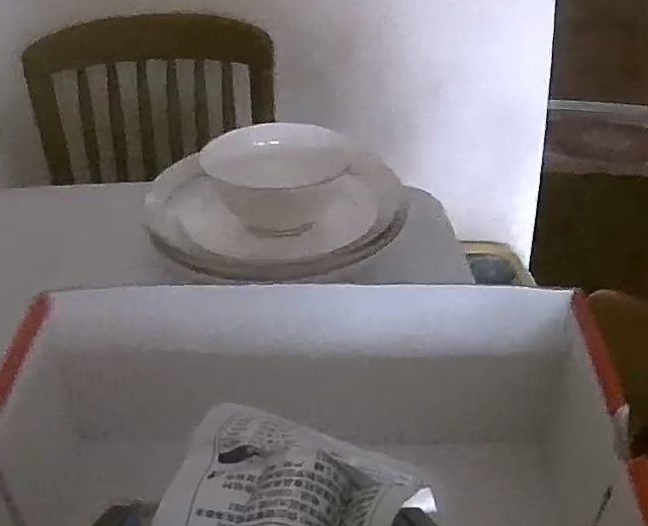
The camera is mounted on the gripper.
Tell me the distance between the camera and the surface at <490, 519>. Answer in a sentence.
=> The z-distance from the camera to the surface at <490, 519> is 370 millimetres.
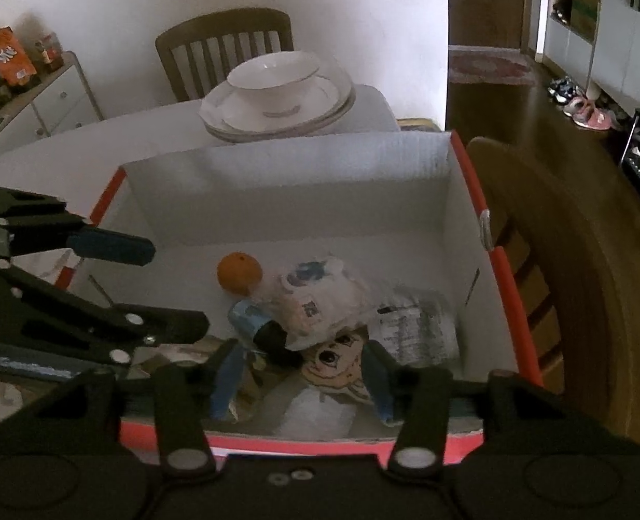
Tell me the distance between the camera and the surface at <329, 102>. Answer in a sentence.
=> The z-distance from the camera to the surface at <329, 102> is 451 millimetres.
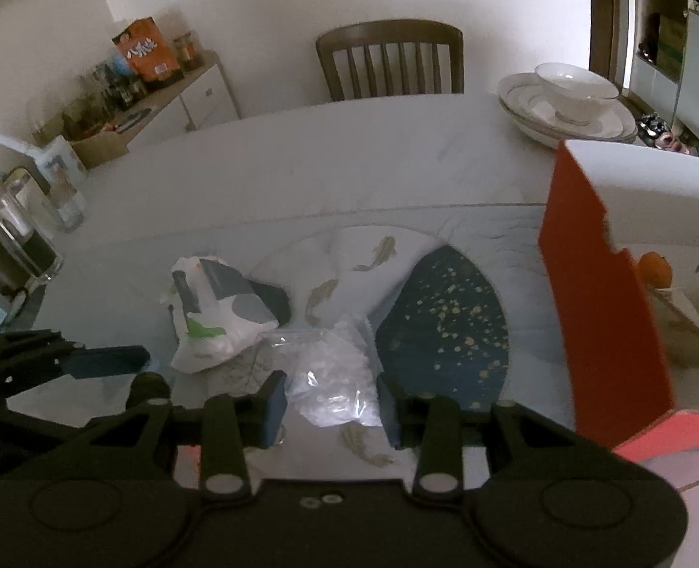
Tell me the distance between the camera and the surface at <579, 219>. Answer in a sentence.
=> The z-distance from the camera to the surface at <579, 219> is 208 millimetres.
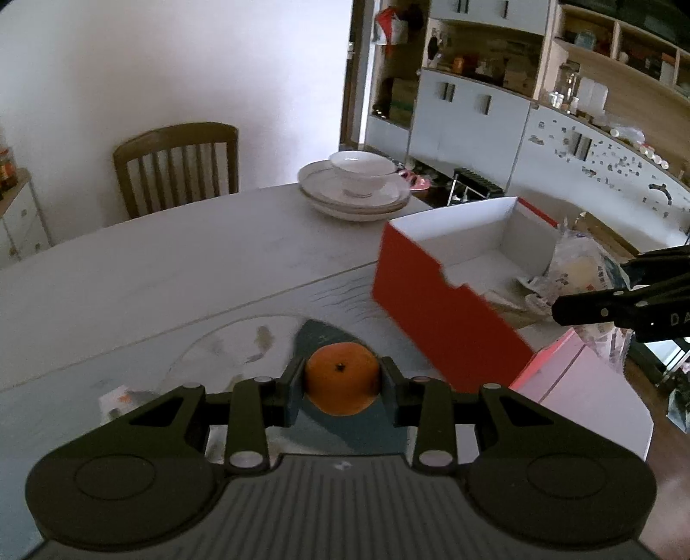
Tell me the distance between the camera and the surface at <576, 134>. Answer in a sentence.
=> The z-distance from the camera to the surface at <576, 134> is 1323 millimetres.
